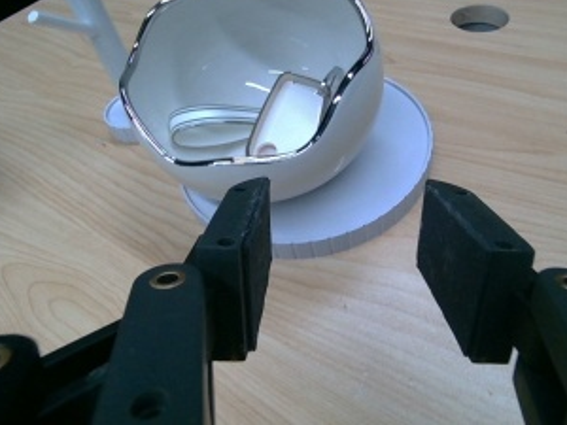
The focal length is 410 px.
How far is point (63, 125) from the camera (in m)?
0.348
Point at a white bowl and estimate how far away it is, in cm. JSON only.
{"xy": [250, 89], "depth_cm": 26.1}
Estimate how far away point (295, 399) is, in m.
0.184
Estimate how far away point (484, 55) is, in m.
0.330
